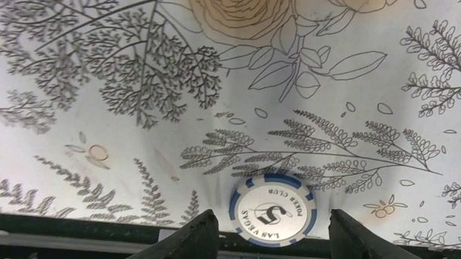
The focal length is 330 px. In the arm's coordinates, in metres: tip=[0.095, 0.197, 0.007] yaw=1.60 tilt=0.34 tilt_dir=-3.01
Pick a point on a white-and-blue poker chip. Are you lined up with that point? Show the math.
White-and-blue poker chip: pixel (273, 211)
Where the gripper would land: (274, 210)
Gap right in the image ≈ -0.001 m
Gap up in the image ≈ -0.001 m
Image right, in the arm's axes = (cos(yaw), sin(yaw)) = (cos(1.60), sin(1.60)) = (-0.029, 1.000)
Image up, in the arm's axes = (-sin(yaw), cos(yaw)) = (-1.000, -0.029)
Move = gap right · image right + gap up · image up = -0.001 · (-0.029, 1.000) + (-0.001) · (-1.000, -0.029) = (0.001, -0.001) m
Goal = tip + move = (0.095, 0.197) + (0.001, -0.001) = (0.096, 0.196) m
Distance to move = √(0.001² + (-0.001)²) = 0.001 m
Lined up (within 0.02 m)? 0.001 < 0.02, so yes
